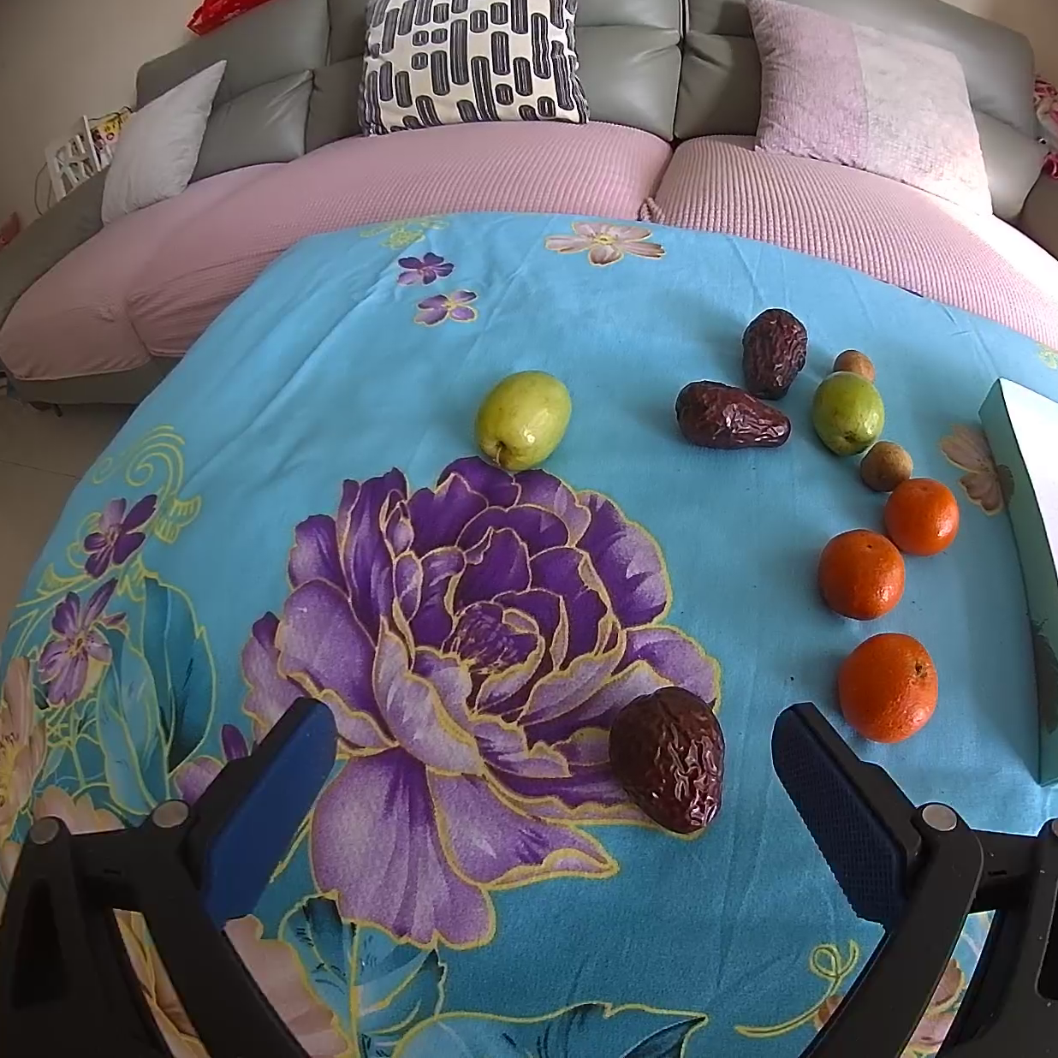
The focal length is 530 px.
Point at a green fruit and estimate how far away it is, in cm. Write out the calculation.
Position in the image: (524, 414)
Edges: (489, 394), (558, 445)
Size in the image = sqrt((558 - 489)^2 + (445 - 394)^2) = 86 px
Actual size ≈ 3.7 cm
Depth = focal length * actual size / size in the image = 530 * 3.7 / 86 = 22.8 cm
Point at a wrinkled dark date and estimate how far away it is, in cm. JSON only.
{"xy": [714, 414], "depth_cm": 21.7}
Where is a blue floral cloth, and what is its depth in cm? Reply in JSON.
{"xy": [291, 526], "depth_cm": 21.2}
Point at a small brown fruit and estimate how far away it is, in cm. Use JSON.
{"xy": [885, 465], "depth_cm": 20.8}
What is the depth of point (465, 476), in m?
0.228
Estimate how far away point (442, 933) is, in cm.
12.9
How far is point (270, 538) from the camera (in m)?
0.209
